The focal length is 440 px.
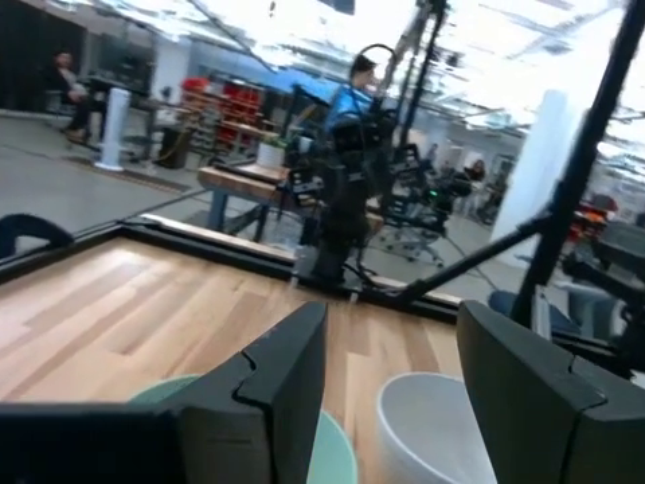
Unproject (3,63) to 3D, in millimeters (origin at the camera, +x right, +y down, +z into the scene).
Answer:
(-3069, -1720, 4466)

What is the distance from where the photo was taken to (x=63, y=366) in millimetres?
413

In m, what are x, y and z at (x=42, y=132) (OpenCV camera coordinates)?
(-3.214, -1.262, 5.282)

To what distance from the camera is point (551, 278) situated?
748mm

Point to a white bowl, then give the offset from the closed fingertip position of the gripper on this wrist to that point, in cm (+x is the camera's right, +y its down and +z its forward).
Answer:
(432,420), offset (8.2, 14.5, 28.4)

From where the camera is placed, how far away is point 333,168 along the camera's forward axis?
0.704 metres

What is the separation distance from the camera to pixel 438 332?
71.7 centimetres

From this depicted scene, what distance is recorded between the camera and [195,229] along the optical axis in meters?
0.917

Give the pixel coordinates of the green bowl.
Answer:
[153,394]

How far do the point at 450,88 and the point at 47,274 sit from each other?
15.915 ft

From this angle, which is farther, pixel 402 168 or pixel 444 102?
pixel 444 102

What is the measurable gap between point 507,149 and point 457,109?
28.71 inches

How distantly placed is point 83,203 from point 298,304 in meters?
3.640

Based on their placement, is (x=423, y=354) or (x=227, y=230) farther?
(x=227, y=230)

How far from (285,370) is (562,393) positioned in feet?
0.137

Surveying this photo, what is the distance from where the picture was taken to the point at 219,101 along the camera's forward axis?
16.789 feet

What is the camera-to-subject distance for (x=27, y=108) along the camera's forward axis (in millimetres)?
4781

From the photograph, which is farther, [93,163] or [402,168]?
[93,163]

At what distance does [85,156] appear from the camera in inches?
199.24
